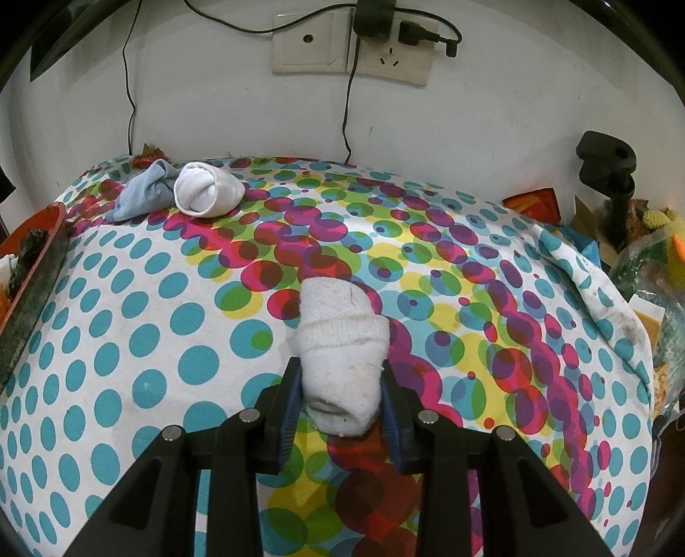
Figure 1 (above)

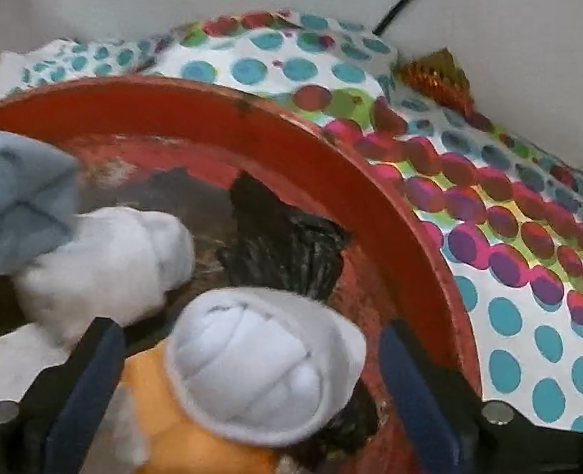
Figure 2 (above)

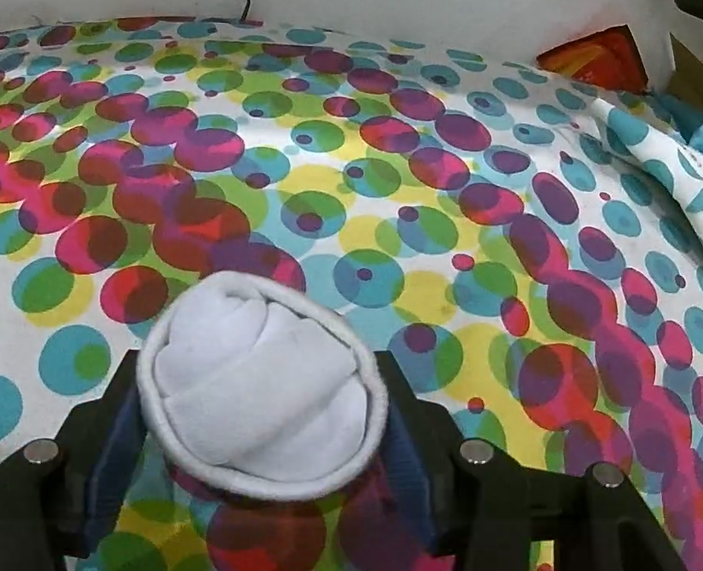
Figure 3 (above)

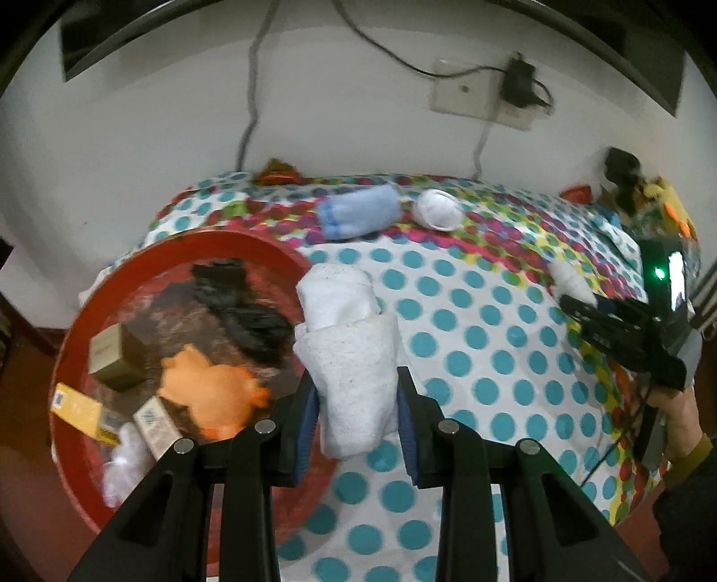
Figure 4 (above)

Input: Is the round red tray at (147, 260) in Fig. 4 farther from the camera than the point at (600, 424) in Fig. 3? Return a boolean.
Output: true
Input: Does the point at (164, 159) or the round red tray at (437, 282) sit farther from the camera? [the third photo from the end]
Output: point at (164, 159)
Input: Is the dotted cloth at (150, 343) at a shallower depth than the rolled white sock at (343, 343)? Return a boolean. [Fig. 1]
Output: false
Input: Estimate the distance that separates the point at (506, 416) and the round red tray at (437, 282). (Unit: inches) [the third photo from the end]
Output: 4.7
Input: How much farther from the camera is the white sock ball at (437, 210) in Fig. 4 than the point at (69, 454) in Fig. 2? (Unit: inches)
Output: 8.6
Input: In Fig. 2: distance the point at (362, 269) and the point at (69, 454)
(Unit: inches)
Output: 7.1
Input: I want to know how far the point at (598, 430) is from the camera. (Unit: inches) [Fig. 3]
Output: 5.5
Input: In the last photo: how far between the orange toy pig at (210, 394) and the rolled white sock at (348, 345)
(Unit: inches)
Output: 4.6
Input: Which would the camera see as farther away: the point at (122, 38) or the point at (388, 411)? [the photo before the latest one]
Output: point at (122, 38)
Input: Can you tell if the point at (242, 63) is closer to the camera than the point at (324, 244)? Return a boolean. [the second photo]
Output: false
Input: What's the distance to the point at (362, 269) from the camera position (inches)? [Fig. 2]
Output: 9.1
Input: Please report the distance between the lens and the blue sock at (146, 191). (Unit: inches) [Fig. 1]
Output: 7.3
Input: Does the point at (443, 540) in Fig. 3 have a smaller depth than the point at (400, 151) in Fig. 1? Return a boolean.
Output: true
